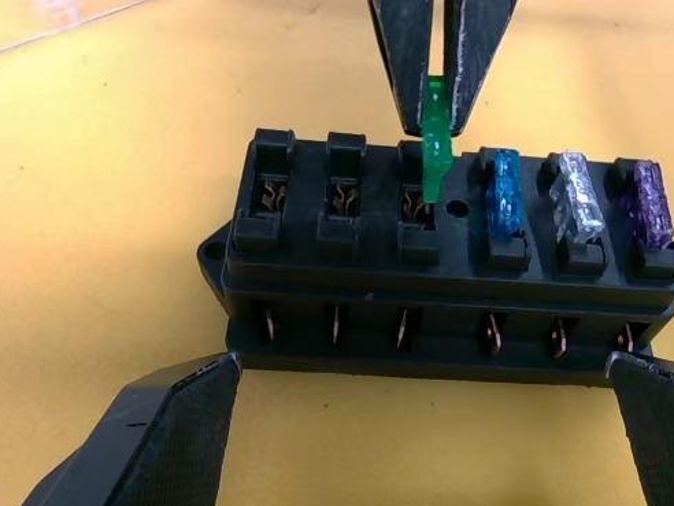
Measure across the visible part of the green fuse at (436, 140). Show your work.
Real size: about 2.2 cm
Edge pixels: (434, 75), (438, 199)
Size in the image = sqrt((438 - 434)^2 + (199 - 75)^2) = 124 px
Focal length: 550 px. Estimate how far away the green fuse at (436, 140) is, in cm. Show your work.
Distance from the camera = focal length * real size / size in the image = 550 * 2.2 / 124 = 9.8 cm
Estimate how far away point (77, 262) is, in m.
0.134
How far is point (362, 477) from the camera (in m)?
0.110
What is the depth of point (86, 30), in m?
0.179
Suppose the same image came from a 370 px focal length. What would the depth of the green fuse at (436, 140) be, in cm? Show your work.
Distance from the camera = focal length * real size / size in the image = 370 * 2.2 / 124 = 6.6 cm
